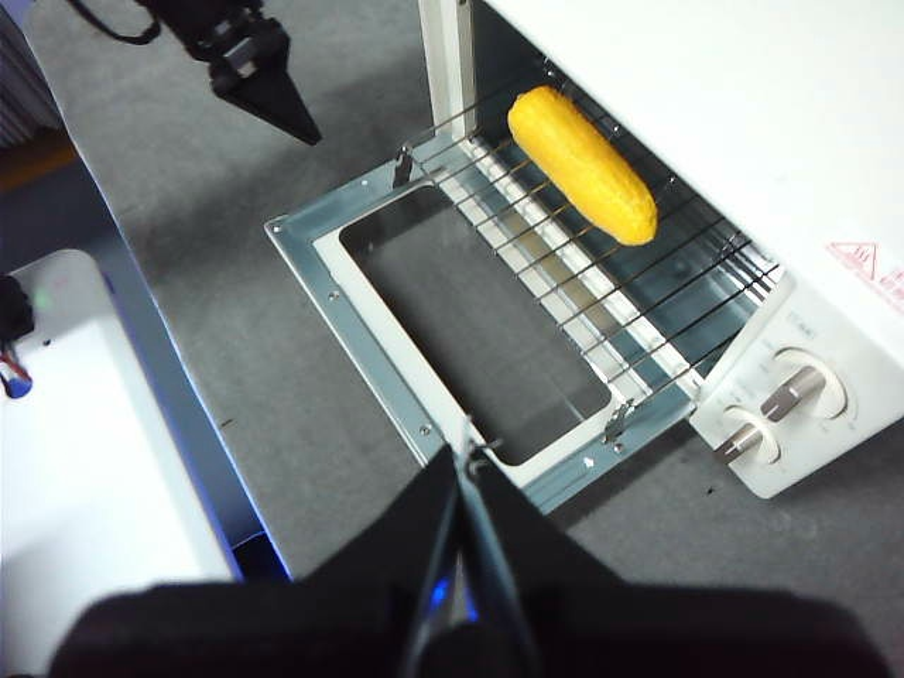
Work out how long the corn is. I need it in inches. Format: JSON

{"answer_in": 5.2}

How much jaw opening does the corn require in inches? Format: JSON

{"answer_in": 1.6}

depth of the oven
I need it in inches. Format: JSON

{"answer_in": 18.5}

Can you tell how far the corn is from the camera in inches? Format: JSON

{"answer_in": 16.2}

